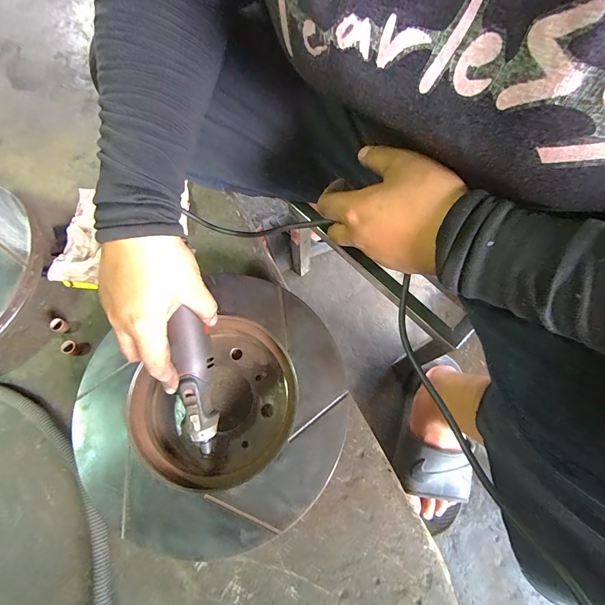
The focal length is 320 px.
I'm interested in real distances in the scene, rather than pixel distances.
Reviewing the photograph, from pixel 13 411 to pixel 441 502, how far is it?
1.855 ft

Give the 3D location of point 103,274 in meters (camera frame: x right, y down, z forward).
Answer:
(-0.155, -0.021, 0.251)

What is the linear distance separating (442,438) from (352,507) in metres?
0.222

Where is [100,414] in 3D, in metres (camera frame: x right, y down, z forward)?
(-0.188, 0.104, 0.300)

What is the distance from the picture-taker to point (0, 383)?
356 millimetres

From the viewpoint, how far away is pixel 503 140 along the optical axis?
5.66 inches

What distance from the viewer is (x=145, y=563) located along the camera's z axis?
297 millimetres

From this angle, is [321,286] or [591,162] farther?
[321,286]

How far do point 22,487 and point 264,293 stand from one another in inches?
11.99

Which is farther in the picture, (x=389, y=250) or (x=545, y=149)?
(x=389, y=250)

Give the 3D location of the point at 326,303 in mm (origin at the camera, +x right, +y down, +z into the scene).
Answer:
(48, 3, 635)

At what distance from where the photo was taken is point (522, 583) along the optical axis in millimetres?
476

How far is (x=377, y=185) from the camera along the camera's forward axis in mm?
225

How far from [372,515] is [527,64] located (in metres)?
0.351

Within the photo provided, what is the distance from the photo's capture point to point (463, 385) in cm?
43.1

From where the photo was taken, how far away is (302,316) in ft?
1.104

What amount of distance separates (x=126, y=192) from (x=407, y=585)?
1.326ft

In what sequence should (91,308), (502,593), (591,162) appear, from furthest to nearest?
(502,593) → (91,308) → (591,162)

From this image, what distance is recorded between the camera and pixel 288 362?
32.2 centimetres

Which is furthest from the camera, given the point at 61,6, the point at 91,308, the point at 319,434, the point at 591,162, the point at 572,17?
the point at 61,6

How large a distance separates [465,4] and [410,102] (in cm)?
4.0

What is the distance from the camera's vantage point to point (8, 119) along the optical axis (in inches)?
19.71
